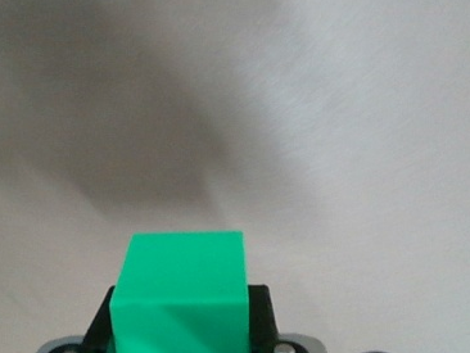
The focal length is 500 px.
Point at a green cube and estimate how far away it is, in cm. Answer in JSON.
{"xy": [182, 313], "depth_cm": 12.6}
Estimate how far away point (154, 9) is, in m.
0.194
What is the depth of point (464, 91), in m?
0.204
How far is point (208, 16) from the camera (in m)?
0.195
